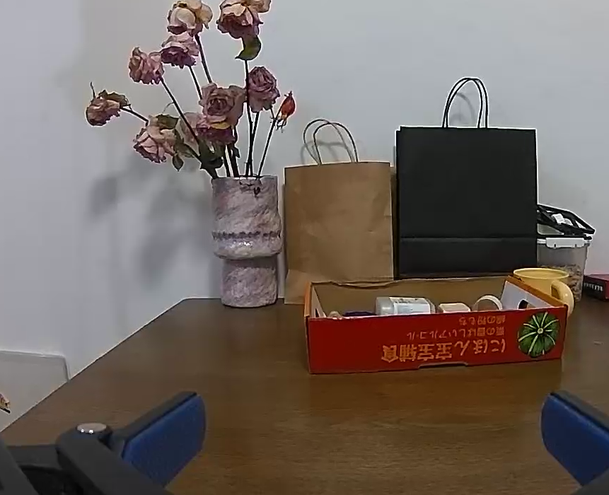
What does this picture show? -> A wooden table against a pale wall holds a vase of dried-looking pink flowers, two paper bags, a red open box with items inside, a yellow mug and a clear container, with gripper jaws in the foreground.
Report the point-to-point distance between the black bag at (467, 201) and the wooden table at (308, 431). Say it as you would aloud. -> Twenty-three inches.
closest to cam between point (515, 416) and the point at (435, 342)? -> Point (515, 416).
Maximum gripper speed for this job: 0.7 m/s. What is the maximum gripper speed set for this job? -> The maximum gripper speed is 0.7 m/s.
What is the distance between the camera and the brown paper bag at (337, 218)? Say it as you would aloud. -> Thirty-nine inches.
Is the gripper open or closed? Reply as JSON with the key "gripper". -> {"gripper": "open"}
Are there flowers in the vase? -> Yes, there are.
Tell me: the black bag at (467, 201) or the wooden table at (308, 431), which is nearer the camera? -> The wooden table.
